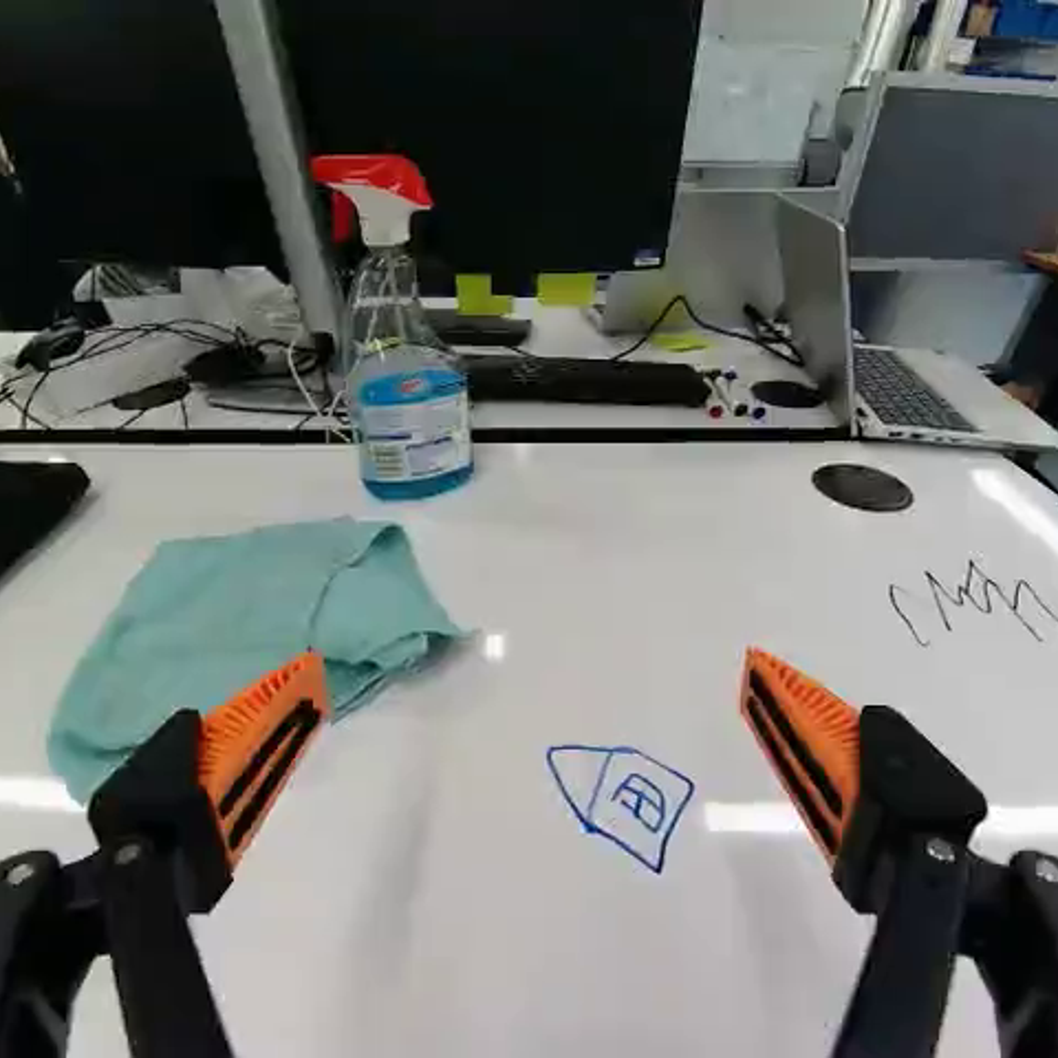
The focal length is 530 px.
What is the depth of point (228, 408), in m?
0.647
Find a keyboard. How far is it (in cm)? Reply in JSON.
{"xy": [895, 395], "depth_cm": 64.5}
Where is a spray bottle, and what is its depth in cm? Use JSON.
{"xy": [406, 386], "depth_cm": 44.4}
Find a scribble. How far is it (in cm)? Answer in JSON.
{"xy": [627, 799], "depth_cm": 27.6}
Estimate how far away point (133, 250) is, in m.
0.552
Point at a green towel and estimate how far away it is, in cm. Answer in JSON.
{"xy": [214, 611], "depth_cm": 35.1}
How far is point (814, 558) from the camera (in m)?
0.437
